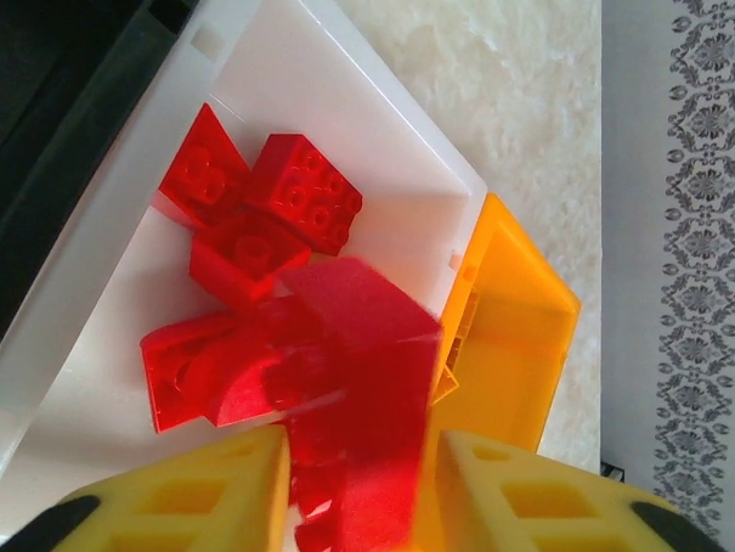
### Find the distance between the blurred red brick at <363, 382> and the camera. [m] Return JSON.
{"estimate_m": 0.075}

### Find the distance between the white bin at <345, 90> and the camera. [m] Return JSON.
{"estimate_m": 0.147}

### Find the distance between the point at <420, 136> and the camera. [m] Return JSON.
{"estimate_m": 0.161}

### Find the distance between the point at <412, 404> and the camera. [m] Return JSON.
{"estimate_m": 0.080}

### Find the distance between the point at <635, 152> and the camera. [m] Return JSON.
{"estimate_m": 0.493}

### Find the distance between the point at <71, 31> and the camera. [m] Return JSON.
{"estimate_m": 0.151}

